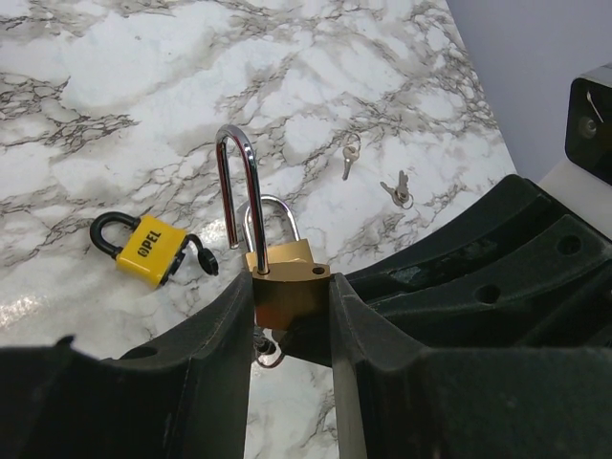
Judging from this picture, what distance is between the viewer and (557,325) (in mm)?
138

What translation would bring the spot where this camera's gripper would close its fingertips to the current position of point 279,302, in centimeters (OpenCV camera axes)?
(-0.5, 0.7, -0.6)

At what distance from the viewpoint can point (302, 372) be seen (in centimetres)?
34.5

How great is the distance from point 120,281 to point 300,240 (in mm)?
157

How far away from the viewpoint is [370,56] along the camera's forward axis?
1.600 ft

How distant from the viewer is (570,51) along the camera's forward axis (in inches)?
21.60

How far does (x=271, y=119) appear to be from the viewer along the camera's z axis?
386 mm

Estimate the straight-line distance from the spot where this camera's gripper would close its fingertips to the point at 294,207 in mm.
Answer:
234

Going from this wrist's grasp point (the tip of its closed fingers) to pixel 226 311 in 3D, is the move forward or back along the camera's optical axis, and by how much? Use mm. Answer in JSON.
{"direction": "back", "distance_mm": 46}

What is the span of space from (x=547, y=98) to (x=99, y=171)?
0.643m

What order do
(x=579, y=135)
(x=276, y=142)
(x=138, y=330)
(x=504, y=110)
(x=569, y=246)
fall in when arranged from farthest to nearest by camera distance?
(x=504, y=110)
(x=276, y=142)
(x=138, y=330)
(x=579, y=135)
(x=569, y=246)

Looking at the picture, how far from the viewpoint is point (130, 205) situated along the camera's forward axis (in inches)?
11.73

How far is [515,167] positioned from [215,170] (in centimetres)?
55.6

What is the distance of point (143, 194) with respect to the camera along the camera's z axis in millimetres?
305

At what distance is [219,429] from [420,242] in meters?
0.119

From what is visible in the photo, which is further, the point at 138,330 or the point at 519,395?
the point at 138,330

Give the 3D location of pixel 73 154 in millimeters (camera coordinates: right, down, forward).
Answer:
(-180, -61, 284)

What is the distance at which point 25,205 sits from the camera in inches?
10.28

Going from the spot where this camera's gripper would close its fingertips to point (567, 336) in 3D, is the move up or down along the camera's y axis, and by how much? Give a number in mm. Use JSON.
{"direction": "down", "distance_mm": 20}

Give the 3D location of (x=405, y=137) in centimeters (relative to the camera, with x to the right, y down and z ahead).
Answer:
(12.8, -12.7, 49.2)

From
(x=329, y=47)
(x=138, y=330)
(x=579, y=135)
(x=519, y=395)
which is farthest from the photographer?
(x=329, y=47)

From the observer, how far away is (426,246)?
0.556ft

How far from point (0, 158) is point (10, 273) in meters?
0.082

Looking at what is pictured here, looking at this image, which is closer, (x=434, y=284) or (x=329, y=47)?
(x=434, y=284)

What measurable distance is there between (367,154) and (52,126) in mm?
314

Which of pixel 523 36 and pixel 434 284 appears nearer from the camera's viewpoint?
pixel 434 284

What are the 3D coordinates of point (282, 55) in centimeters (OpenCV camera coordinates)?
(-2.9, -19.6, 41.1)
